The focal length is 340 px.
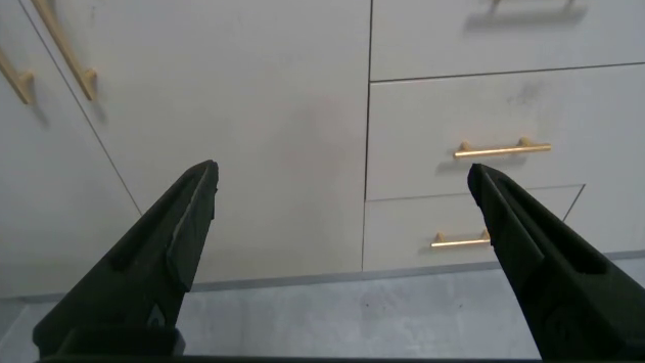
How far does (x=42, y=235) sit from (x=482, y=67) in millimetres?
797

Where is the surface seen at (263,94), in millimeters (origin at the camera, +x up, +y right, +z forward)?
(117, -79, 450)

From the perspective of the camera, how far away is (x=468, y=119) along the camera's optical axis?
49.8cm

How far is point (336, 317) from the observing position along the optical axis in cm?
74.1

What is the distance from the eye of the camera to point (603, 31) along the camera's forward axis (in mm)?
432

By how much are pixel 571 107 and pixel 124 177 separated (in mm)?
697

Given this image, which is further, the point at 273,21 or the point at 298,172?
the point at 298,172

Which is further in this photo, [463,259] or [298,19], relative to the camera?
[463,259]

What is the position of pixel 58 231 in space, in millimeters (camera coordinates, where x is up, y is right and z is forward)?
(-92, -485, 614)

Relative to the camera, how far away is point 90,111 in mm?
457

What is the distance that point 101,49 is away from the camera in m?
0.404

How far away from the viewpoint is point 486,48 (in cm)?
43.3

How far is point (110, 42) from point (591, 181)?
0.782m

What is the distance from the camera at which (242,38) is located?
0.403 m

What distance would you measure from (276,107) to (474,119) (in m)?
0.292

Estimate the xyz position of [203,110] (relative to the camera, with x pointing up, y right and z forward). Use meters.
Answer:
(0.097, -0.163, 0.463)

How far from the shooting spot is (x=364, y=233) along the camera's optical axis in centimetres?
64.2

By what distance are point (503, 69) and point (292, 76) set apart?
11.17 inches

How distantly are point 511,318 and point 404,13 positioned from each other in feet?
2.209

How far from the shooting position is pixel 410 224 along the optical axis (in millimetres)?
635

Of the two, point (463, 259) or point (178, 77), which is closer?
point (178, 77)
